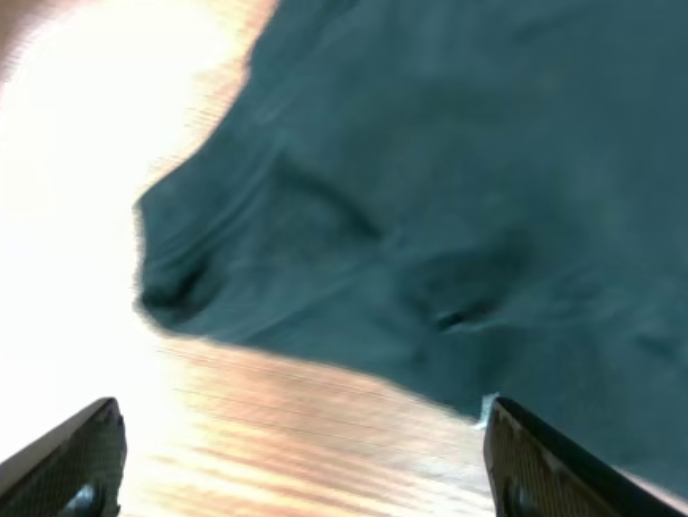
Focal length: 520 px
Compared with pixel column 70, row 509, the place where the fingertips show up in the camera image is higher.
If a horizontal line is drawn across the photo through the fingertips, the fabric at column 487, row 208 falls above it.
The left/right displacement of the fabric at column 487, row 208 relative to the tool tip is 6 centimeters to the right.
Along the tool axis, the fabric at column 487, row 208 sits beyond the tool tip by 10 centimeters.
